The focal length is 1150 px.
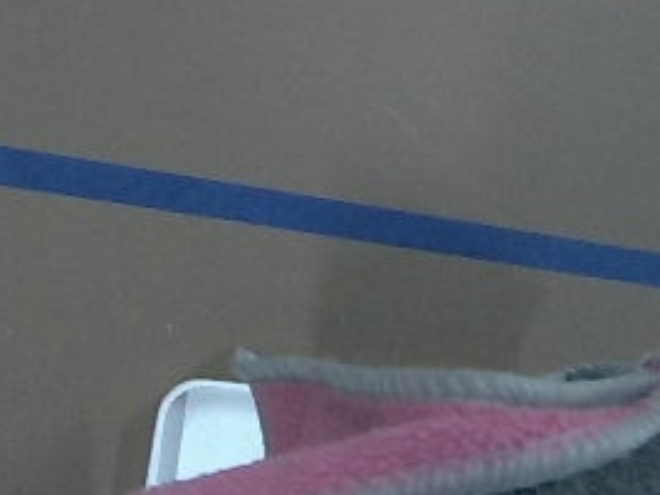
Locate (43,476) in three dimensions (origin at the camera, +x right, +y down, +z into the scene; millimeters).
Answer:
(-71, 57, 291)

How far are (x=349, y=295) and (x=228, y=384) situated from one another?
4.0 centimetres

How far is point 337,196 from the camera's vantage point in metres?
0.310

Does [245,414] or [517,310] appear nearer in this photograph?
[245,414]

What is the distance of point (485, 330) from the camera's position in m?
0.323

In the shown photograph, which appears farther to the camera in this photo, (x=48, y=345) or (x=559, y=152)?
(x=559, y=152)

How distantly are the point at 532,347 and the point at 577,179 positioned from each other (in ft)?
0.163

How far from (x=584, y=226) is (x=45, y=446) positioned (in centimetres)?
15.9

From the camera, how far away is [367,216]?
1.023 ft

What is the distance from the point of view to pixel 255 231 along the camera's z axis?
11.96 inches

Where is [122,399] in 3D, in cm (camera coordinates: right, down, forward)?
(-5.3, 3.9, 29.6)

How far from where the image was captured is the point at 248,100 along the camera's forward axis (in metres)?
0.302

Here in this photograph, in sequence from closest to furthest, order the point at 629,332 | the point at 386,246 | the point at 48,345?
1. the point at 48,345
2. the point at 386,246
3. the point at 629,332

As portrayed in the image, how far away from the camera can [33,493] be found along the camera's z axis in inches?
11.43

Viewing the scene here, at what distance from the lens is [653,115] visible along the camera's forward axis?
1.100 feet

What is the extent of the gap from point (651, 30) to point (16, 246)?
0.622ft

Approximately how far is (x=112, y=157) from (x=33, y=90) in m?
0.026

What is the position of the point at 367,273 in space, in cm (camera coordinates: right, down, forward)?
(1.0, 0.7, 31.3)

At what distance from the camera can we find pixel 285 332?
0.307 m

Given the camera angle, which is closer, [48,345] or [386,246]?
[48,345]

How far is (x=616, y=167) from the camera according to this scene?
33.2 centimetres

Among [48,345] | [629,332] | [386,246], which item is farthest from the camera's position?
[629,332]
